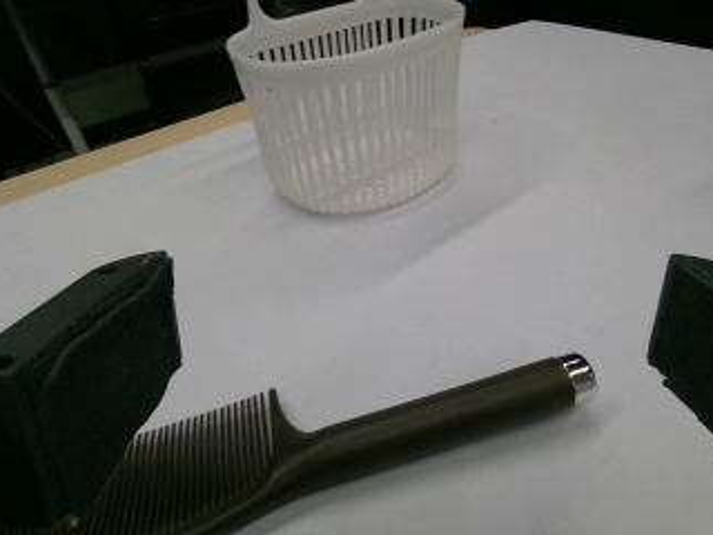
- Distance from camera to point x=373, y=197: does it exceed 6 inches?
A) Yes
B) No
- A
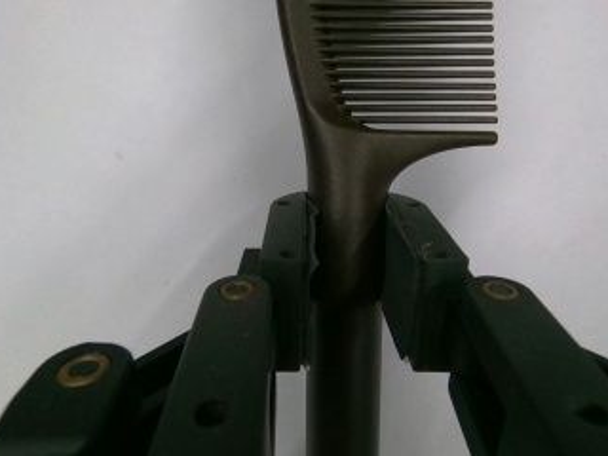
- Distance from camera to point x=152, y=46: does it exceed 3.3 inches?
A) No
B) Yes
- B
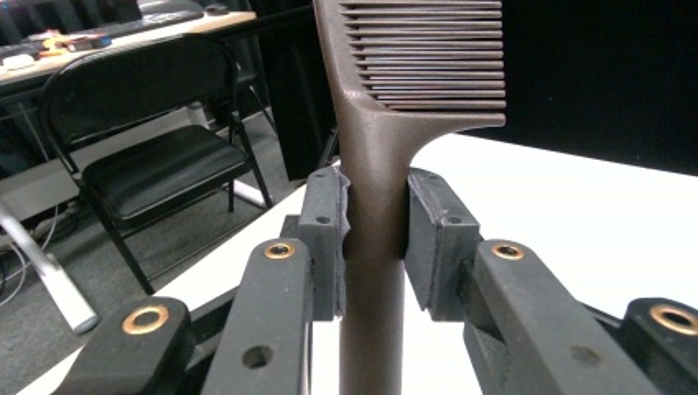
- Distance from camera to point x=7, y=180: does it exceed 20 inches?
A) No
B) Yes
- B
